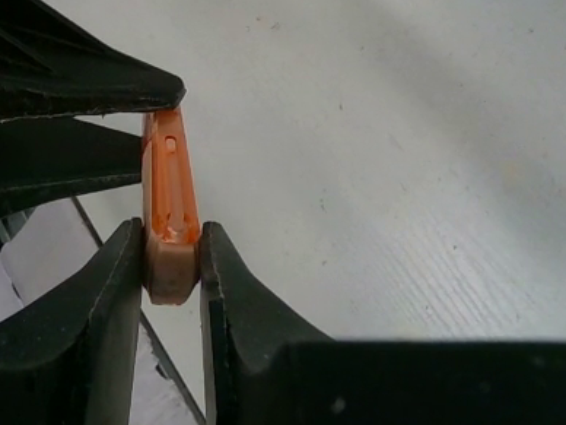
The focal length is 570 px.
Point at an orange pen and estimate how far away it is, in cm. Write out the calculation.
Location: (171, 211)
Edge pixels: (145, 207), (196, 206)
Apparent size = √((196 − 145)² + (207 − 206)²) = 51 px
Actual size ≈ 1.2 cm
Depth = focal length × actual size ÷ apparent size = 570 × 1.2 ÷ 51 = 13.4 cm
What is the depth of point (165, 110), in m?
0.180
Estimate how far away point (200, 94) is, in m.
0.383
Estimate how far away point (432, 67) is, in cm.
29.6
